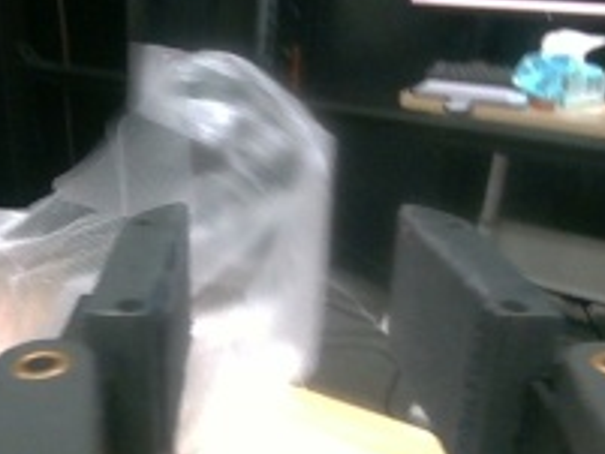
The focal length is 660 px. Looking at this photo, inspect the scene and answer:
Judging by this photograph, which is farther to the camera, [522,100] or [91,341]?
[522,100]

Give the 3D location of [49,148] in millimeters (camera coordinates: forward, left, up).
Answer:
(1502, 602, 186)

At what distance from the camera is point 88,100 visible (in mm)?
1437

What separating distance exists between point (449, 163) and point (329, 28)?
0.608 m

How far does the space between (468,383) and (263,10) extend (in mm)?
1986

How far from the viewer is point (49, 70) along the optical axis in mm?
1369

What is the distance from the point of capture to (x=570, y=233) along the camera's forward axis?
1.582 meters

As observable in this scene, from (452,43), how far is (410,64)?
0.423 feet

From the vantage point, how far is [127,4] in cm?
133.8

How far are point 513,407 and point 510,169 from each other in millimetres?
1576

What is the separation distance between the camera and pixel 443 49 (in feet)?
6.141

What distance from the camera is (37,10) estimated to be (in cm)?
140.0

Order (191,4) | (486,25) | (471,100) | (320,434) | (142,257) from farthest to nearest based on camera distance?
(486,25) > (191,4) > (471,100) > (320,434) > (142,257)

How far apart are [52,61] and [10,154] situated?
0.233 meters

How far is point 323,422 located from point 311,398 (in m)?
0.032

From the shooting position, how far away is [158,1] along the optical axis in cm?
143.4

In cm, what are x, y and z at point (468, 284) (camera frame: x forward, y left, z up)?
(8.8, -2.1, -0.8)

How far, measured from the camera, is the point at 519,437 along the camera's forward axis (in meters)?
0.084

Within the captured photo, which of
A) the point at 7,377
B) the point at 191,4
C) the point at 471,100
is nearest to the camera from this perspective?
the point at 7,377

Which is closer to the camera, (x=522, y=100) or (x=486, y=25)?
(x=522, y=100)

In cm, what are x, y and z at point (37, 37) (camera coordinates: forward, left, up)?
(142.5, 59.7, 42.7)

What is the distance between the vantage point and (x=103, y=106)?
1.432 m
